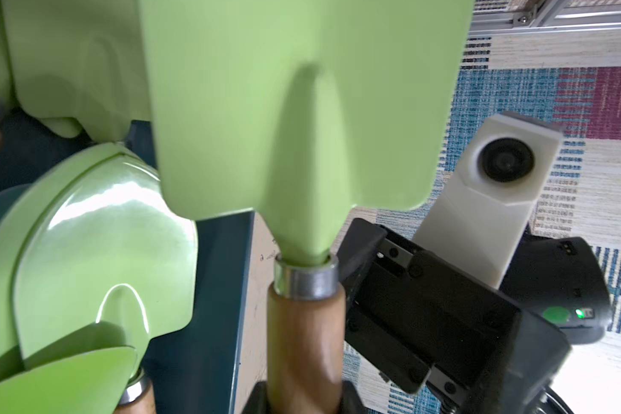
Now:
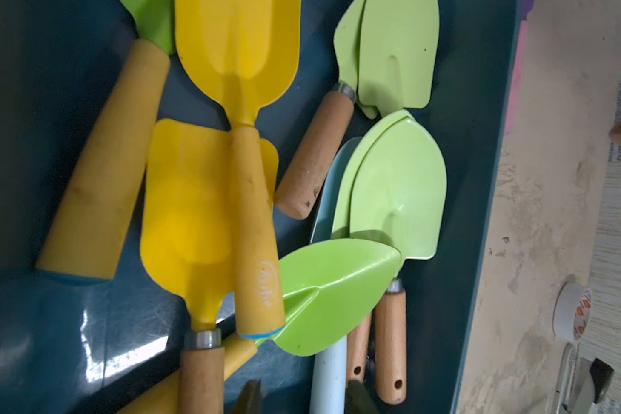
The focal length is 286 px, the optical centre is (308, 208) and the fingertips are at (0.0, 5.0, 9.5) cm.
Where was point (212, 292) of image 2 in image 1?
out of view
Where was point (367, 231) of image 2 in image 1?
[66, 338]
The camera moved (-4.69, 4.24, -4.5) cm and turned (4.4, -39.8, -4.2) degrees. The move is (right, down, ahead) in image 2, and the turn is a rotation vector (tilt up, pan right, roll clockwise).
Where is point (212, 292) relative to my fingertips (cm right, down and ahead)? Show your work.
Match in image 1: out of view, so can't triangulate
Depth ≈ 15.1 cm
Right of the camera ≈ -5.1 cm
Down from the camera ≈ 4.2 cm
From the fingertips = (right, down, depth) - fingertips = (-5.1, 4.2, 15.1) - (0.0, 5.0, 9.5) = (-5.1, -0.8, 5.6) cm
Between the fingers? no
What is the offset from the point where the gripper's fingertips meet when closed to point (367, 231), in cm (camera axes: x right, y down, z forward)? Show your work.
Match in image 1: (66, 338)
Lens distortion: small
With the camera's turn undone = (66, 338) rotated by (-4.4, 39.8, 4.2) degrees = (296, 322)
Disparity in y = 322 - 231 = 91 px
Pixels from centre = 322 - 208 = 114 px
Depth = (focal length * move down - pixels from centre * move ahead) / disparity = (286 * 4.24 - 114 * (-4.5)) / 91 = (1212.64 - (-513)) / 91 = 1725.64 / 91 = 19.0 cm
Right of the camera = (x - centre x) * depth / focal length = (367 - 308) * 19.0 / 286 = 3.9 cm
Down from the camera = (y - centre y) * depth / focal length = (231 - 208) * 19.0 / 286 = 1.5 cm
From the fingertips = (right, down, depth) - fingertips = (3.9, 1.5, 19.0) - (0.0, 5.0, 9.5) = (3.9, -3.5, 9.5) cm
Between the fingers? no
